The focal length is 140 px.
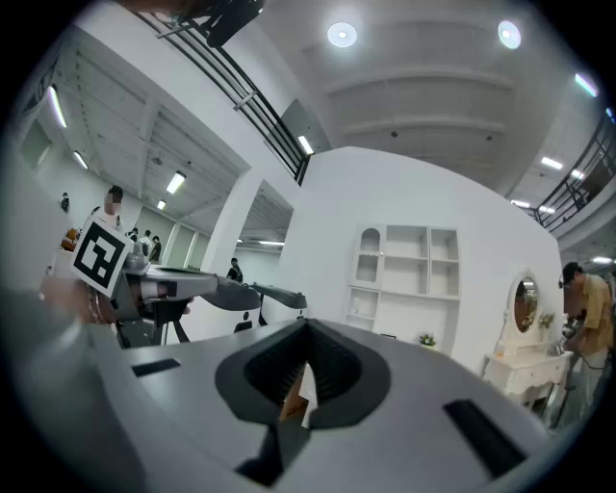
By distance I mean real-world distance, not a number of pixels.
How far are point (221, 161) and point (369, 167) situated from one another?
2.26 meters

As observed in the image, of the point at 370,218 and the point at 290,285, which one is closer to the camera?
the point at 370,218

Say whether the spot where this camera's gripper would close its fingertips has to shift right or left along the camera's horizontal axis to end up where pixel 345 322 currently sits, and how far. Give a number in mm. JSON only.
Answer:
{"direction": "right", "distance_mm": 328}

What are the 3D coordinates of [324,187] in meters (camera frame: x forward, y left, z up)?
(2.194, -0.239, 0.964)

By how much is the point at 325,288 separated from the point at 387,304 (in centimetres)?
69.1

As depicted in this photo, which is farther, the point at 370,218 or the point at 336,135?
the point at 336,135

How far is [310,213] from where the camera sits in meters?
2.14

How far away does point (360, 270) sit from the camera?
50.88 inches

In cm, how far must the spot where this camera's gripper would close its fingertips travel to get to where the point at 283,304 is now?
117.2

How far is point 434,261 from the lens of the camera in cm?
102.9

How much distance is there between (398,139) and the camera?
11.156ft

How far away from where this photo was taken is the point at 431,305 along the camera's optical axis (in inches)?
43.09

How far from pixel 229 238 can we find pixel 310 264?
1009 mm

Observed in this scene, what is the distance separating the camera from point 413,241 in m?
1.37

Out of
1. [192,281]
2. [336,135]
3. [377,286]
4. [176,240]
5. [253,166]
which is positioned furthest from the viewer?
[176,240]

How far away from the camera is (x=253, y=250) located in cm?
552.4

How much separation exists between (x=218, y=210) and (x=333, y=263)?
10.880ft

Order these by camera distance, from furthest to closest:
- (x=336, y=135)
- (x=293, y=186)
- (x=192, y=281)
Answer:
(x=336, y=135)
(x=293, y=186)
(x=192, y=281)

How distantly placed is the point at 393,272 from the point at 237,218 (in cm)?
177.0

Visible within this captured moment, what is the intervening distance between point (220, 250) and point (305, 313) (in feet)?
3.56

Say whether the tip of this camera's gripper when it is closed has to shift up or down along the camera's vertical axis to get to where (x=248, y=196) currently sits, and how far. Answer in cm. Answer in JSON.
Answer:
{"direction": "up", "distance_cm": 65.9}

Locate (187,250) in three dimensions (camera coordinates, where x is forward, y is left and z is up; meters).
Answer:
(5.069, 5.190, -0.122)

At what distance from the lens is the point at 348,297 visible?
50.24 inches

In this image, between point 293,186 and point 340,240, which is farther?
point 293,186

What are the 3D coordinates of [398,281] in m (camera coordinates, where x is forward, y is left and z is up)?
(1.318, -0.904, -0.342)

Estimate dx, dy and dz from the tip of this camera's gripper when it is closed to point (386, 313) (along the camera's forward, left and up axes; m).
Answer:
(1.167, -0.769, -0.599)

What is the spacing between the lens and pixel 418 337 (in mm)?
1053
